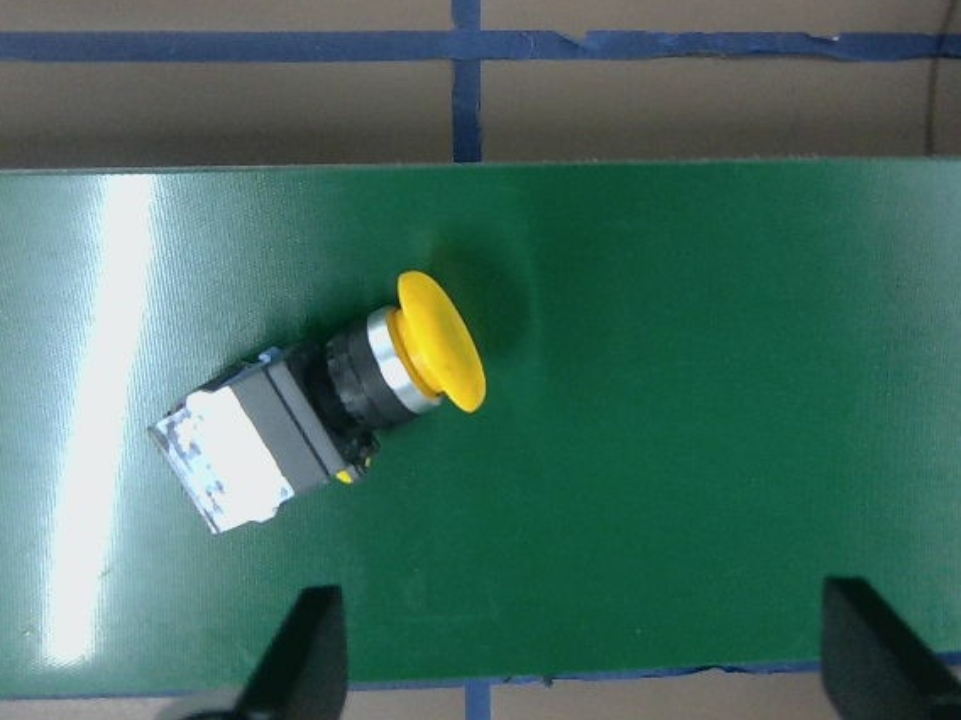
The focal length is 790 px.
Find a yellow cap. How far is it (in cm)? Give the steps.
Location: (432, 338)
Edge pixels: (400, 275), (468, 411)
Size in pixels = √((468 − 400)² + (411 − 275)²) = 152 px
Physical size ≈ 3.8 cm
Depth = focal length × physical size / size in pixels = 790 × 3.8 / 152 = 19.8 cm
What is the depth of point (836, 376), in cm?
22.5
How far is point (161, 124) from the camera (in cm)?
27.2
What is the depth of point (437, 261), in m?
0.21
